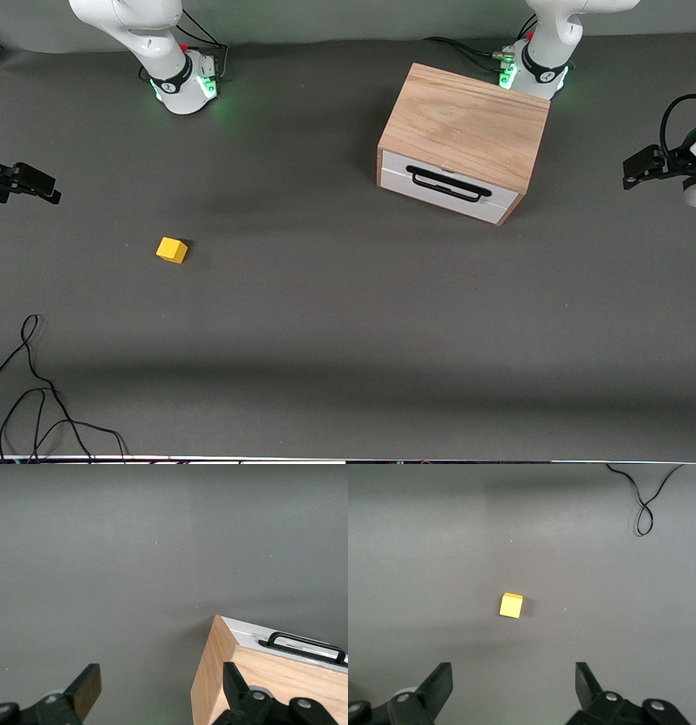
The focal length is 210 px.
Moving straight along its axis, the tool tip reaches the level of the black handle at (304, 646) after 28.1 centimeters.
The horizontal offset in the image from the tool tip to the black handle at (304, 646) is 28.7 centimeters right.
